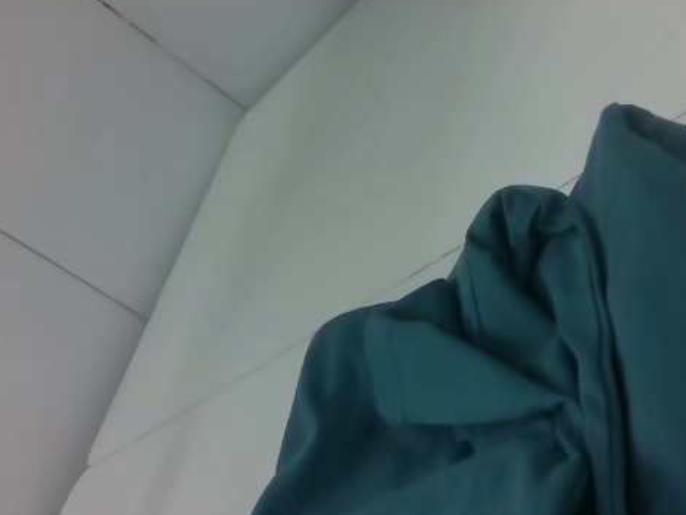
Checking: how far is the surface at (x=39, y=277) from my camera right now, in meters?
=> 1.050
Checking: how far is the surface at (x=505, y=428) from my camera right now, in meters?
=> 0.380
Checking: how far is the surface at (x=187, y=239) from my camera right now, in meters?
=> 1.190
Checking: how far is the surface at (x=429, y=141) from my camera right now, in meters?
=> 0.686
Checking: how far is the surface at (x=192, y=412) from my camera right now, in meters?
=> 0.782
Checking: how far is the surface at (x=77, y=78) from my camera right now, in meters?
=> 1.167
